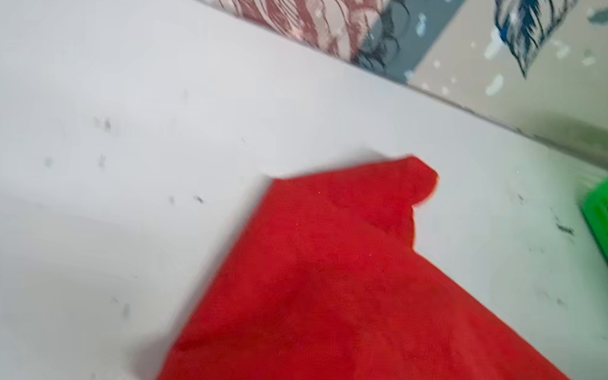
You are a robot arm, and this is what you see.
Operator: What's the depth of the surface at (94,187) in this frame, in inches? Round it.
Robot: 11 inches.
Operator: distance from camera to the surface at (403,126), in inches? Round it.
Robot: 21 inches.
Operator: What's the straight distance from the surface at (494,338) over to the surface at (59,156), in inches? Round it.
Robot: 14 inches.
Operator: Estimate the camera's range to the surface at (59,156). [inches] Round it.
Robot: 11 inches.
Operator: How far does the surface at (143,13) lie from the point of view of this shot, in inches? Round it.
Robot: 17 inches.
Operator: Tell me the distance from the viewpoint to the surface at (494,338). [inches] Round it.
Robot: 14 inches.
